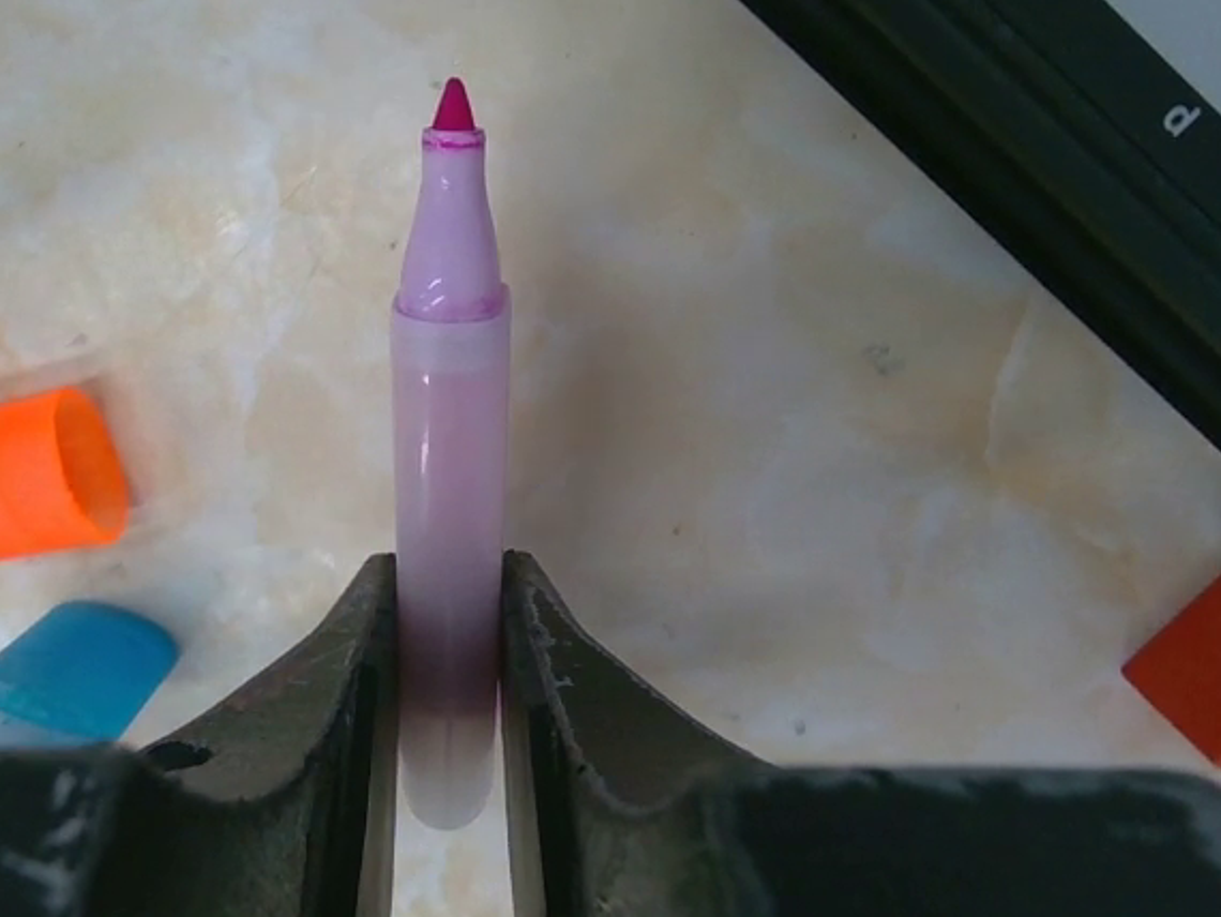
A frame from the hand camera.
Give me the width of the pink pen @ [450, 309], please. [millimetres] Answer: 14
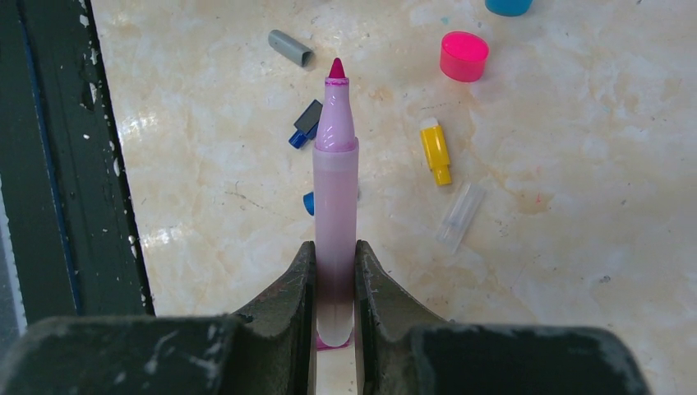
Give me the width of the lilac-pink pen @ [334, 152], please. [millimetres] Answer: 13
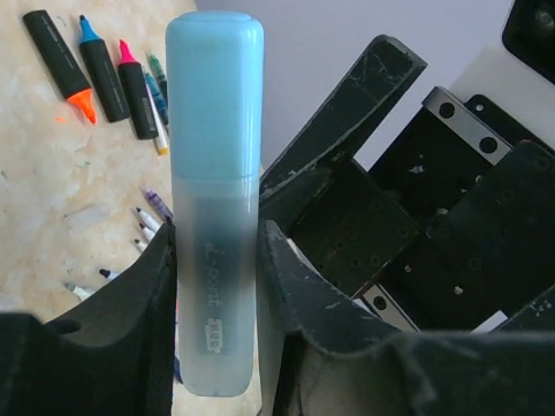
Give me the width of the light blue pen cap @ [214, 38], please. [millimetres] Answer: 23
